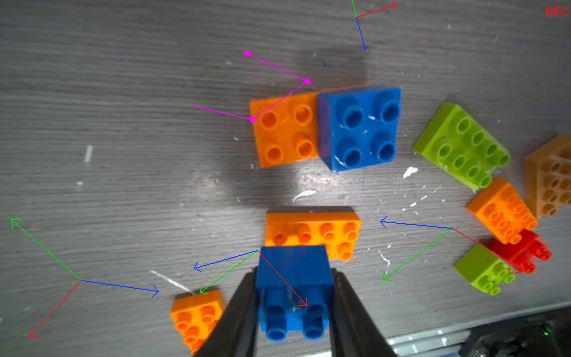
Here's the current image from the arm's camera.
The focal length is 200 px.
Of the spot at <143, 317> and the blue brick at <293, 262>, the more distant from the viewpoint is the spot at <143, 317>.
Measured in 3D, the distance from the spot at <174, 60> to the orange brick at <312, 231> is 4.3 inches.
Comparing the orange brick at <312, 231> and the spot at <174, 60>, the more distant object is the orange brick at <312, 231>.
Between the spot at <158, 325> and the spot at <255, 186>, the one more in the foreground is the spot at <255, 186>.
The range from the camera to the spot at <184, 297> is 5.4 inches.
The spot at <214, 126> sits 3.9 inches from the camera.
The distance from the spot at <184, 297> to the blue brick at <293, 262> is 4.2 inches.
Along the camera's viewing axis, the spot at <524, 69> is 4.9 inches out.
